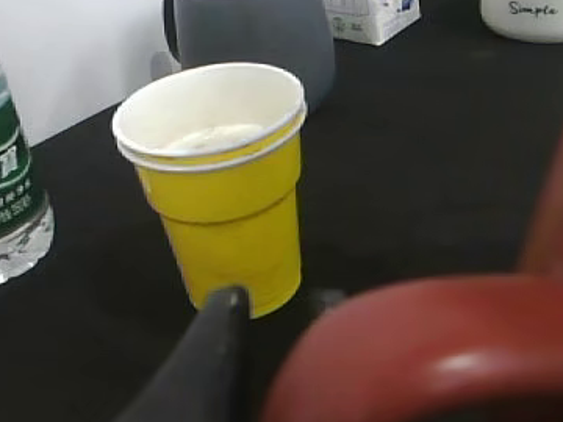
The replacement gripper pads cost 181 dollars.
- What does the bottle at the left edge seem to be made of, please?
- It seems to be made of clear plastic.
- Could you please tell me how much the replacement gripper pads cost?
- The replacement gripper pads cost 181 dollars.
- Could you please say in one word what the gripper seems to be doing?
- Reaching
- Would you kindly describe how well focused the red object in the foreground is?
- The red object in the foreground is blurry and out of focus.
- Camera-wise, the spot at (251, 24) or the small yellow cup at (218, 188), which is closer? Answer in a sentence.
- In the comparison between the spot at (251, 24) and the small yellow cup at (218, 188), the closer to the camera is the small yellow cup.
